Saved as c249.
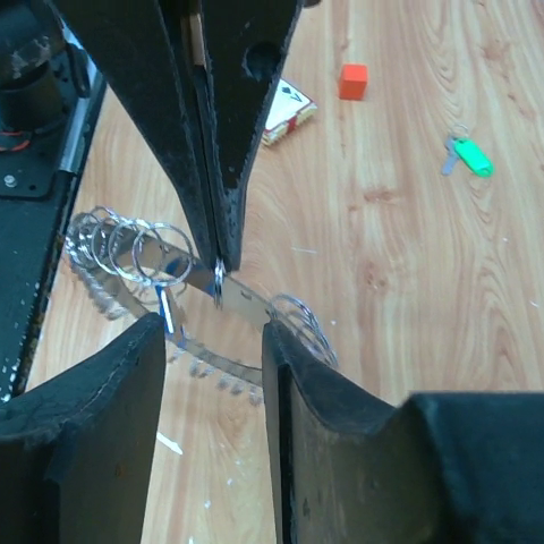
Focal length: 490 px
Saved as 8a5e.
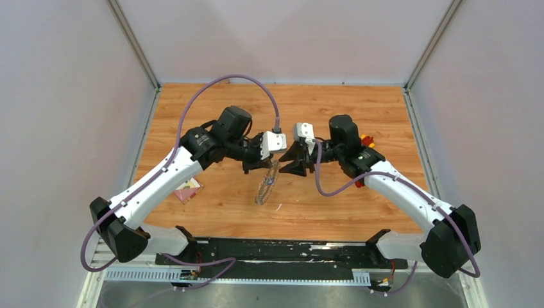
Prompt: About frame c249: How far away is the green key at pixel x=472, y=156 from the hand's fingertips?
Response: 0.430 meters.

